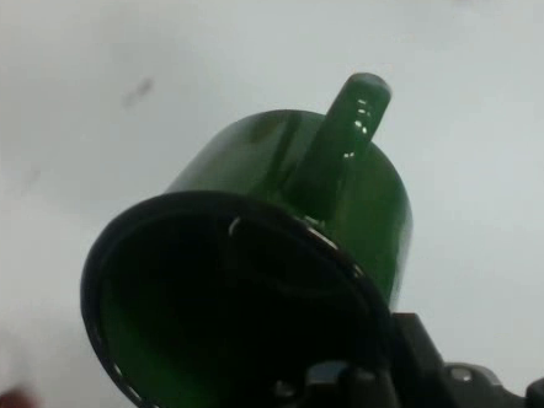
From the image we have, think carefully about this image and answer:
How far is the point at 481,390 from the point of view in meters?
0.135

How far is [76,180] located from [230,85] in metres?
0.105

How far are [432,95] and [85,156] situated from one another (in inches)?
8.19

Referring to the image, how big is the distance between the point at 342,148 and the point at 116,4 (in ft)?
1.017

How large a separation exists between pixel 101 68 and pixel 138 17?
0.039 meters

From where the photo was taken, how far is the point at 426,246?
0.428m

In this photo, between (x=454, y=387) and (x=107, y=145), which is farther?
(x=107, y=145)

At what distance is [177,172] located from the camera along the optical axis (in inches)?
16.69

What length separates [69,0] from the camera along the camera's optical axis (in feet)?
1.447

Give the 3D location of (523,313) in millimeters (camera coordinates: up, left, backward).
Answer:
(-62, -142, -424)

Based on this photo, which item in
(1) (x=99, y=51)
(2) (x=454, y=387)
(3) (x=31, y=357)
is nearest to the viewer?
(2) (x=454, y=387)

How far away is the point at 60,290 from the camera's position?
40.0 centimetres

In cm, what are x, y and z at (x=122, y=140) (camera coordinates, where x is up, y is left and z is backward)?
(3.6, 8.5, -42.4)

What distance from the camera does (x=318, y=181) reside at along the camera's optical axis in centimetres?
16.7

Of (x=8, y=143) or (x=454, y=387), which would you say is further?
(x=8, y=143)

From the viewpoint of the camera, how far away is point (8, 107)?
16.57 inches

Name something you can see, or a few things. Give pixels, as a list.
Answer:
- green mug (259, 280)

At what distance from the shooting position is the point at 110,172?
16.49 inches
